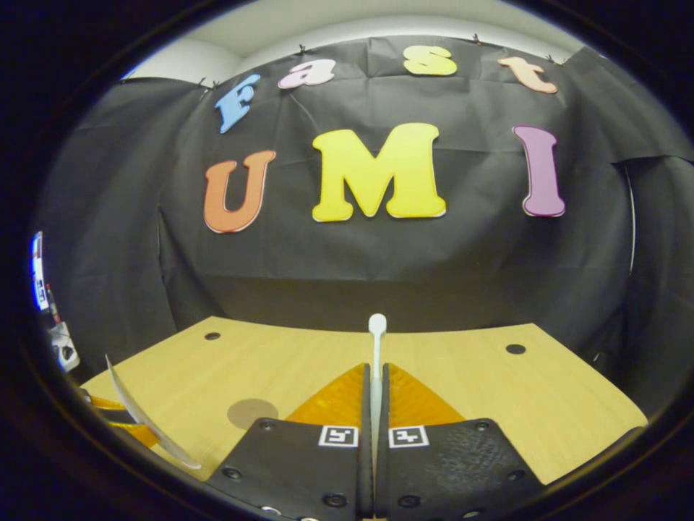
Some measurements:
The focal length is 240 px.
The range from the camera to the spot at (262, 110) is 62.8 centimeters.
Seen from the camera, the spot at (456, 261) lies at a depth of 52.2 centimeters.
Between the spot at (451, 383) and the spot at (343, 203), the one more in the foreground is the spot at (451, 383).
